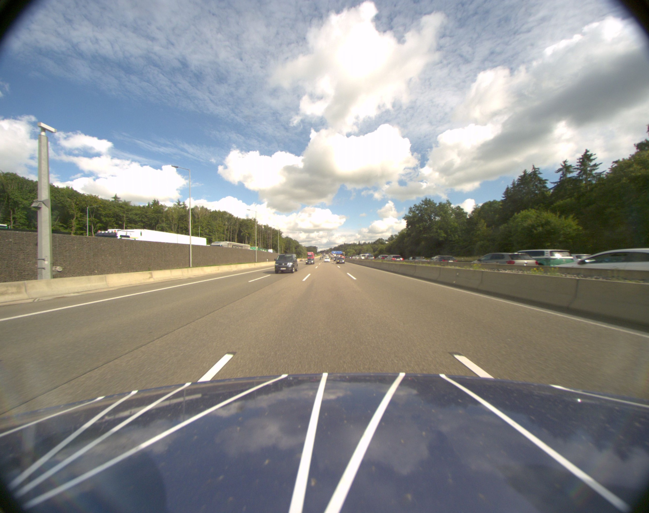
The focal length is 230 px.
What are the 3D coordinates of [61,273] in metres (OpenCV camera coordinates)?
(-14.37, 0.81, 12.41)

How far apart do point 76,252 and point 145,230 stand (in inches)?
415

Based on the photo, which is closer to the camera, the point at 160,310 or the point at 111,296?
the point at 160,310

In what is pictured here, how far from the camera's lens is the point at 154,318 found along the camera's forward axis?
6.73 m

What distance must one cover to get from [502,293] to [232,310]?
9407 mm

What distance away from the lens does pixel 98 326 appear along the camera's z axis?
606cm

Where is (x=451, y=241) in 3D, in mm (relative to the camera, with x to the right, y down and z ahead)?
(42502, -5899, 77002)

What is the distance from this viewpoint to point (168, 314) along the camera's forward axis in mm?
7241

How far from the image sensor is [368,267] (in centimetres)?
3122

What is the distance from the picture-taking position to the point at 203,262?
3059cm

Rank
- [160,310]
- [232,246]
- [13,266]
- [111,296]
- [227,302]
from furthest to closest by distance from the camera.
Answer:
[232,246], [13,266], [111,296], [227,302], [160,310]

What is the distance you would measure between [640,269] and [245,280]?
1898 centimetres

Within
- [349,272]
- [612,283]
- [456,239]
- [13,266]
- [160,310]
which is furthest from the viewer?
[456,239]

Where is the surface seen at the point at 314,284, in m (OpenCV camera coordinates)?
(-0.68, 1.54, 13.85)

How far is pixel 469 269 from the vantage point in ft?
36.3

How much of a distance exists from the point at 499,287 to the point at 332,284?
792cm

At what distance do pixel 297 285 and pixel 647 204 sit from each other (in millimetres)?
37911

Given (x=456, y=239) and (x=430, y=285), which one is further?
(x=456, y=239)

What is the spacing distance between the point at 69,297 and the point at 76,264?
5.96m

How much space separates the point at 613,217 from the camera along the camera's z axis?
2744 cm

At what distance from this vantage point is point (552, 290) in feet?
21.1

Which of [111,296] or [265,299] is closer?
[265,299]

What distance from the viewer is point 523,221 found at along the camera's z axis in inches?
1552
